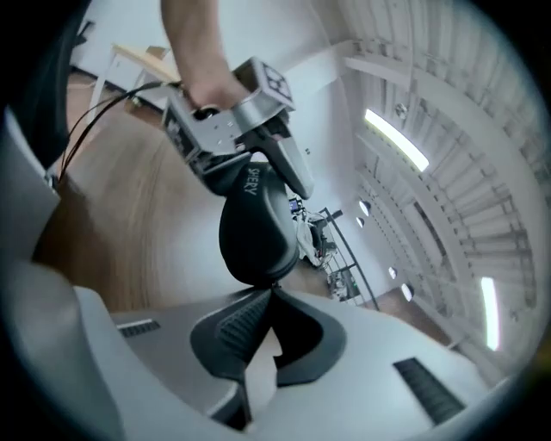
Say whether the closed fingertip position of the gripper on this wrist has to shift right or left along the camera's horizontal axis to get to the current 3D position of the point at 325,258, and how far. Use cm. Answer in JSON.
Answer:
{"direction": "right", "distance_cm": 30.8}

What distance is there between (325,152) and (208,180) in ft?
11.451

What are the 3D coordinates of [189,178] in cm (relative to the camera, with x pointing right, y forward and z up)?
(-24.3, 32.7, 11.5)

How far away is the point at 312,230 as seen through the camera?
1.974 ft

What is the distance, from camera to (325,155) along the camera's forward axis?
3.010 meters

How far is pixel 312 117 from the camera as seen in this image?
81.70 inches

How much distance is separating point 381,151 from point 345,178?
200.7cm

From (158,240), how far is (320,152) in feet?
11.339

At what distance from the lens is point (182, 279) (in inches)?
7.44

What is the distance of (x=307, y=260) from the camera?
0.709 meters

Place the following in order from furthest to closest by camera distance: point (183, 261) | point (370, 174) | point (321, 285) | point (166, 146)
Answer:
point (370, 174)
point (321, 285)
point (166, 146)
point (183, 261)

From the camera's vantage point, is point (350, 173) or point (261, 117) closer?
point (261, 117)

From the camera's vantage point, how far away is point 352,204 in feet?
15.654

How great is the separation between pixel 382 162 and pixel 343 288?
11.768ft

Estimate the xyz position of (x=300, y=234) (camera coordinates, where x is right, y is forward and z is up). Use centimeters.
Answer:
(12.4, 59.1, -7.6)

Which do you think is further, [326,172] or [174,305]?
[326,172]

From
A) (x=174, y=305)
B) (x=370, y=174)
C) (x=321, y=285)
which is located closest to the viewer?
(x=174, y=305)

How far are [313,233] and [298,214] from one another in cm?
19.1

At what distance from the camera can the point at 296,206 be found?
0.771 m

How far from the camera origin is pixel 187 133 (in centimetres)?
8.4

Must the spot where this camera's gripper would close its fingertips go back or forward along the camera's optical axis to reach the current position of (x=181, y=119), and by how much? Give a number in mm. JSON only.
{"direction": "back", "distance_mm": 33}

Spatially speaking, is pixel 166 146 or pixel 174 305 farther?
pixel 166 146

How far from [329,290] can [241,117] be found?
0.894 meters

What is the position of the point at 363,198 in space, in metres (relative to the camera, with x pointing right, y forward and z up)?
(3.497, 4.451, 0.778)

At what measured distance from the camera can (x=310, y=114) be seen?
2.019 meters

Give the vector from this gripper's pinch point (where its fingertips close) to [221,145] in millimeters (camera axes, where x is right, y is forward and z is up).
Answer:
(-40, -5, 117)

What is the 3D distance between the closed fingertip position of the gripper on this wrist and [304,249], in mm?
518
